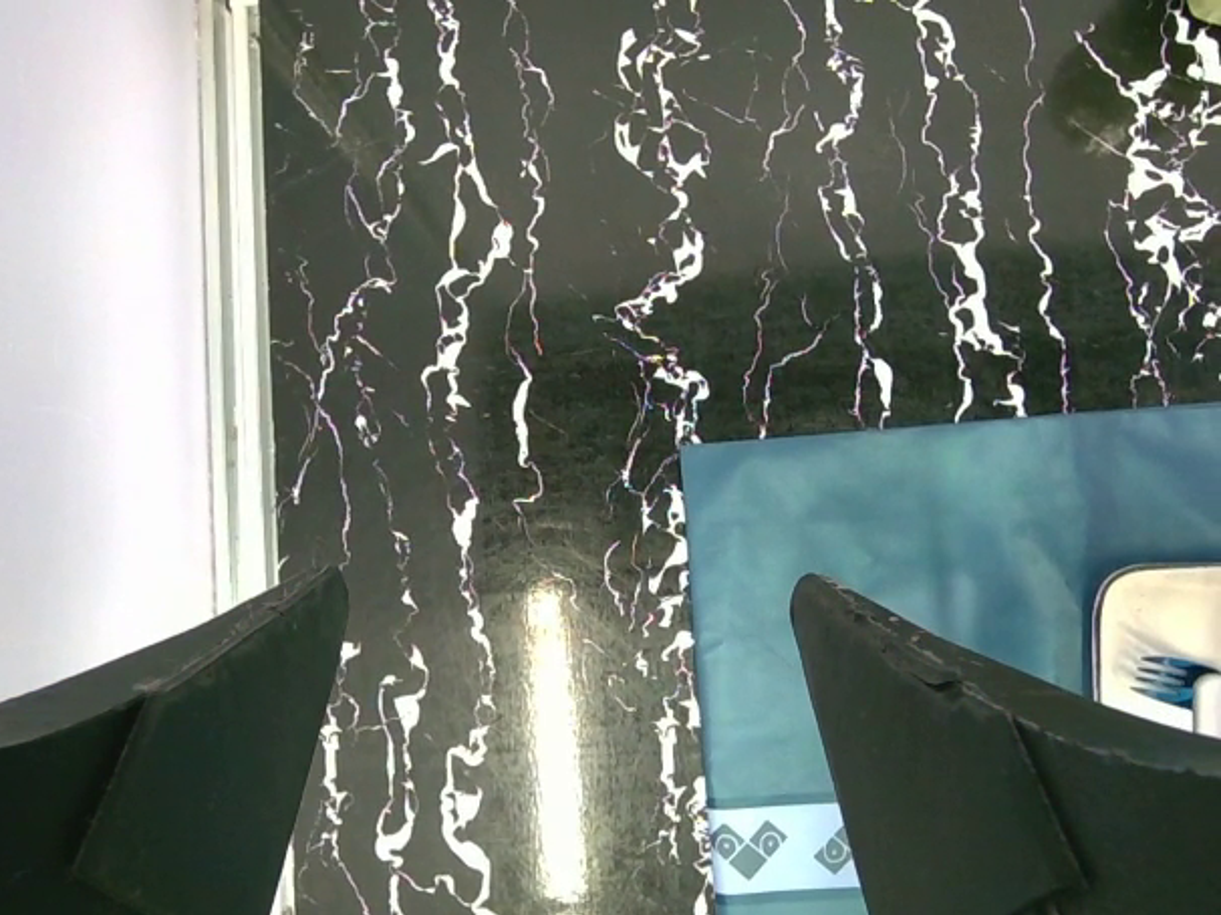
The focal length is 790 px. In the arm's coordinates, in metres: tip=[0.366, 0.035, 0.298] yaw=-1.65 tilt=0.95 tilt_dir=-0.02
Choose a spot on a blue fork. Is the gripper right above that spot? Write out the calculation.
Blue fork: pixel (1165, 676)
Where the gripper would land: (621, 567)
Offset right in the image ≈ 0.266 m
Offset up in the image ≈ -0.050 m
Image right, in the arm's axes = (cos(yaw), sin(yaw)) = (cos(-1.65), sin(-1.65)) = (-0.079, -0.997)
Image up, in the arm's axes = (-sin(yaw), cos(yaw)) = (0.997, -0.079)
Move = offset right × image right + offset up × image up = 0.266 × (-0.079, -0.997) + (-0.050) × (0.997, -0.079) = (-0.071, -0.261) m
New position = tip + move = (0.366, 0.035) + (-0.071, -0.261) = (0.295, -0.226) m
Length of the move = √((-0.071)² + (-0.261)²) = 0.270 m
Lined up (within 0.02 m)? 0.270 ≥ 0.02, so no
